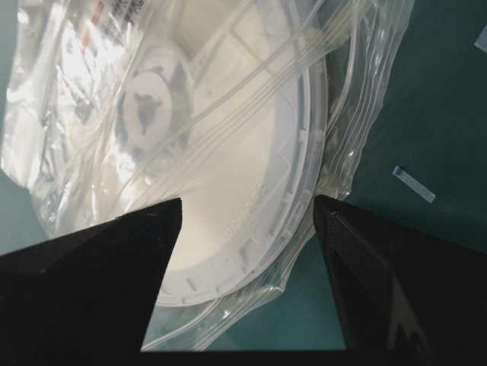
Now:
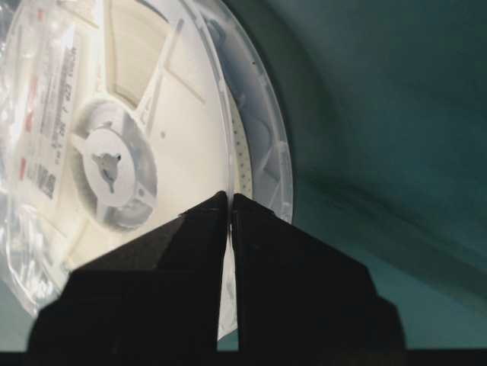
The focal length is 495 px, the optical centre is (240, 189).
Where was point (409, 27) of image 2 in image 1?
out of view
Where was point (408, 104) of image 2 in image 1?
out of view
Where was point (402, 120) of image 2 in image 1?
out of view
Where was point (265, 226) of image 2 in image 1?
on the gripper
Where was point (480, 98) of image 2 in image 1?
out of view
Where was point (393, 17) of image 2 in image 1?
out of view
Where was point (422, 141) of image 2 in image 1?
out of view
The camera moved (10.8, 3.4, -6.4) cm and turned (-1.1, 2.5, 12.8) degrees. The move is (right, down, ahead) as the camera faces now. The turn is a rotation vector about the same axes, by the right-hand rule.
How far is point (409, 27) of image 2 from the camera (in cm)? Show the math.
Same point in image 1: out of view, so can't triangulate
Depth ≈ 13.2 cm
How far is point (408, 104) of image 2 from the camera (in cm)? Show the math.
Same point in image 1: out of view, so can't triangulate
Depth ≈ 13.7 cm
